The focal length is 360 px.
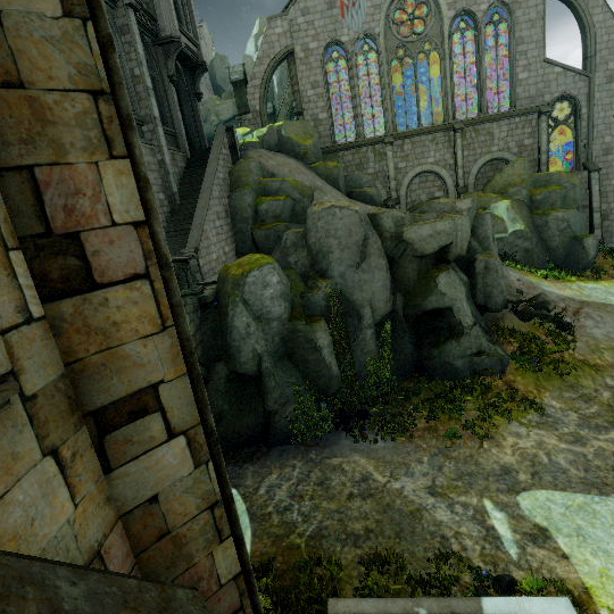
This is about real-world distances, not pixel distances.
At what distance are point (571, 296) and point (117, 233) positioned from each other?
931 inches

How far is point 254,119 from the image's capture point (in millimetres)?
27250

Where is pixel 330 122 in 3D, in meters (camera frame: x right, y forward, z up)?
(1.73, 26.93, 13.89)

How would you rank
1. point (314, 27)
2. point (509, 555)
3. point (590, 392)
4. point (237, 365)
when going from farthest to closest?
1. point (314, 27)
2. point (590, 392)
3. point (237, 365)
4. point (509, 555)

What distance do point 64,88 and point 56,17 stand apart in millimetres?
437

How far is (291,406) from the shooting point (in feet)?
44.5

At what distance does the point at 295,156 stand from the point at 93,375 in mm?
24300

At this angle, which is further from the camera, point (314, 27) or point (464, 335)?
point (314, 27)

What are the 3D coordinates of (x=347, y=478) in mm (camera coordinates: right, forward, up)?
(1279, 11855, -5460)

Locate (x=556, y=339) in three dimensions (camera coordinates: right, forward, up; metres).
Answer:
(11.22, 16.69, -1.44)

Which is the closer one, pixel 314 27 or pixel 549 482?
pixel 549 482

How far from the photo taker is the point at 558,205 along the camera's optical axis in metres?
23.9

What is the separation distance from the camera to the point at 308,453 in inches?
524

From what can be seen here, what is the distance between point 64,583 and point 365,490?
1084 centimetres

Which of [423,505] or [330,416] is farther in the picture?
[330,416]

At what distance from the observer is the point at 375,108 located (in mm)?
58352

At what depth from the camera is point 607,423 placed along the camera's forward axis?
12.7 m

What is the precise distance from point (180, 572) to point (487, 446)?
11.4 metres

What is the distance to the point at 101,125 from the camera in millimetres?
2566

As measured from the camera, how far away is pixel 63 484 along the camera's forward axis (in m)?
2.51

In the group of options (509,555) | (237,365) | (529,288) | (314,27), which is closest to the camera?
(509,555)

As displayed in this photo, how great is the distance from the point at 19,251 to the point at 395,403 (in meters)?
14.5

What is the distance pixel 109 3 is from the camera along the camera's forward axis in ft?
48.4
